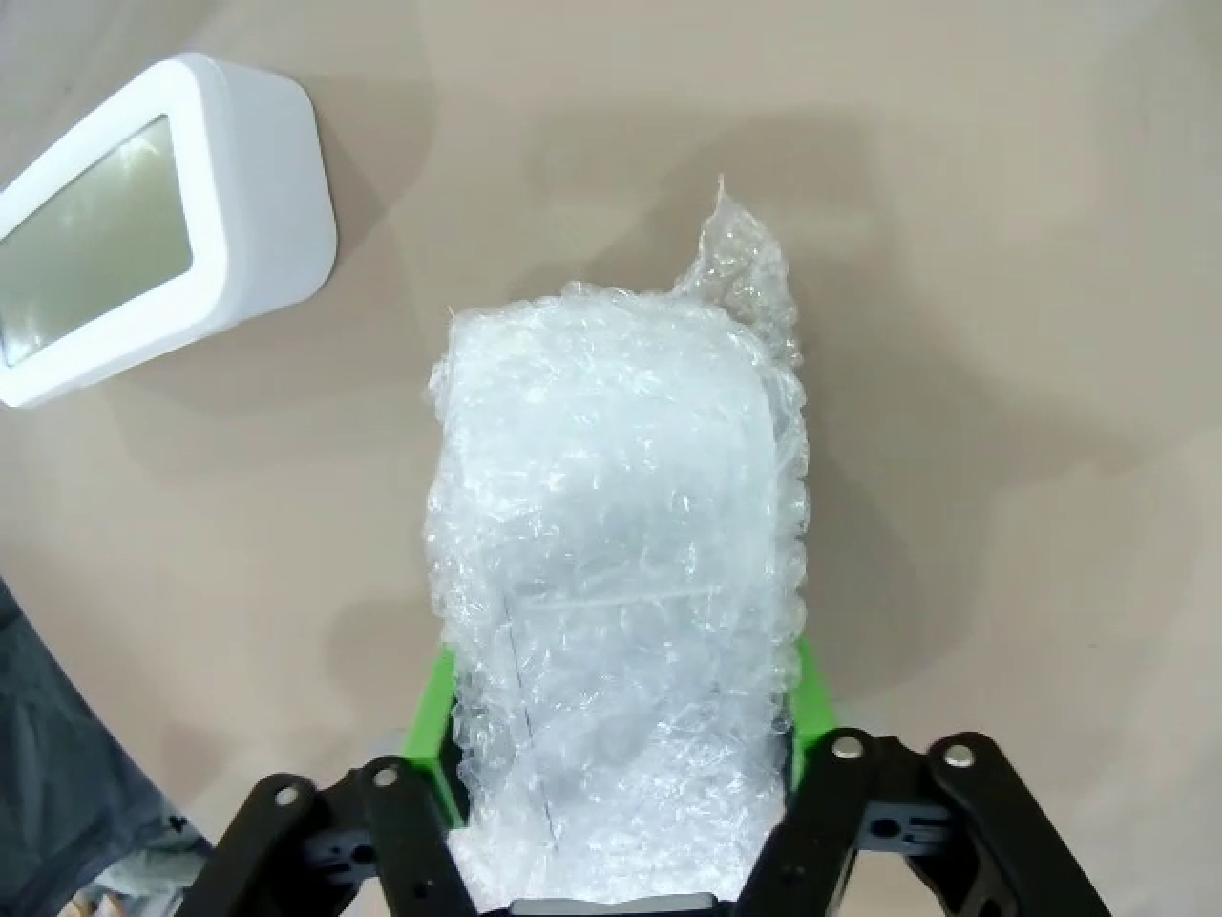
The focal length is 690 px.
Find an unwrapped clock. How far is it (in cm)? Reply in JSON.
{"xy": [144, 222], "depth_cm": 13.5}
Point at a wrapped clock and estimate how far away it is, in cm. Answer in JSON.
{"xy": [613, 556], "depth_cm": 10.2}
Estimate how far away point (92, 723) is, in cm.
38.0
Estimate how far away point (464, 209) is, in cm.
16.8
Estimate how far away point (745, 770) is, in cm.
11.5
